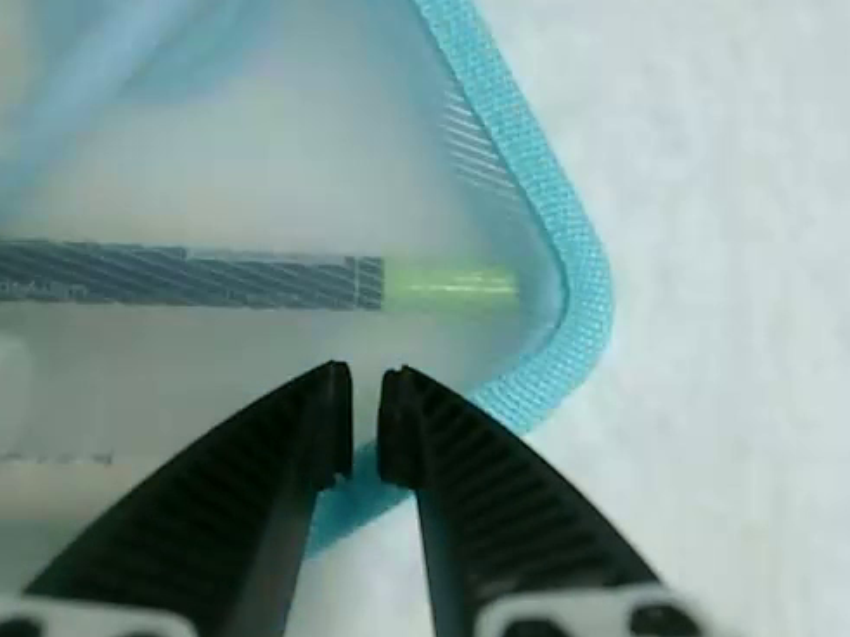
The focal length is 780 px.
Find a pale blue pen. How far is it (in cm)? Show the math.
Position in the image: (12, 158)
Opposite edges: (83, 40), (125, 81)
Apparent span = √((125 − 83)² + (81 − 40)²) = 59 px
Real span ≈ 1.3 cm
Distance from the camera = focal length × real span / apparent span = 780 × 1.3 / 59 = 17.2 cm
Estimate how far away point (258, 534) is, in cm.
8.9
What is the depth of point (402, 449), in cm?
11.8
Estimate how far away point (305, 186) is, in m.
0.16
